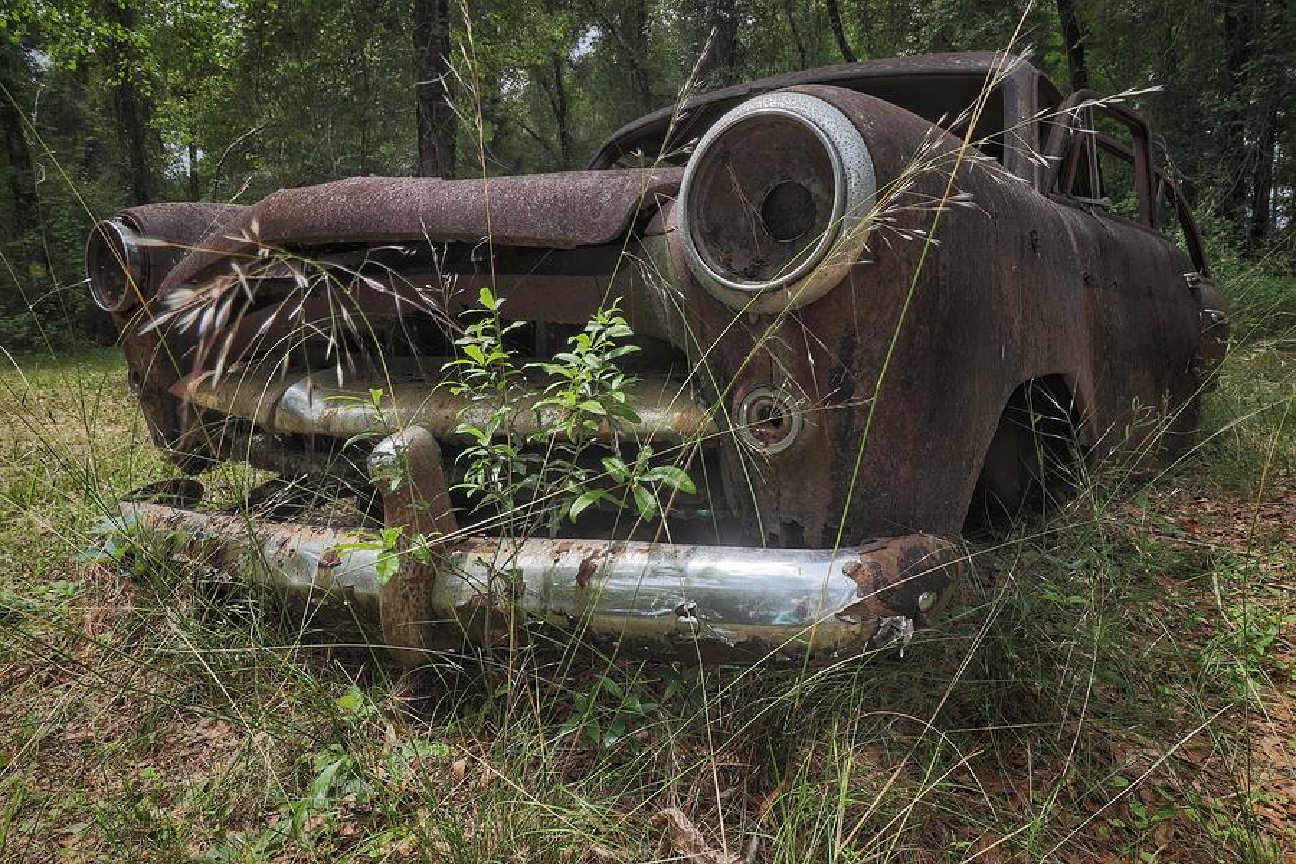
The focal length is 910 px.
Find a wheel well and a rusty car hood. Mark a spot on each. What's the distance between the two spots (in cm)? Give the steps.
Wheel well: pixel (1030, 454), depth ≈ 242.3 cm
Rusty car hood: pixel (438, 212), depth ≈ 198.0 cm
Gap across the image ≈ 156.6 cm
Depth gap = 242.3 − 198.0 = 44.3 cm
Distance = √(gap across the image² + depth gap²) = √(156.6² + 44.3²) = 162.7 cm
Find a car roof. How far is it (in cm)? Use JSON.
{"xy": [827, 77], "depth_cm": 291.0}
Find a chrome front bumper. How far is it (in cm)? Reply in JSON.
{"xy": [576, 588], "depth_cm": 163.5}
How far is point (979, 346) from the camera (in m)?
1.768
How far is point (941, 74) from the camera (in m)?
2.733
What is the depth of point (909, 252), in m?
1.649
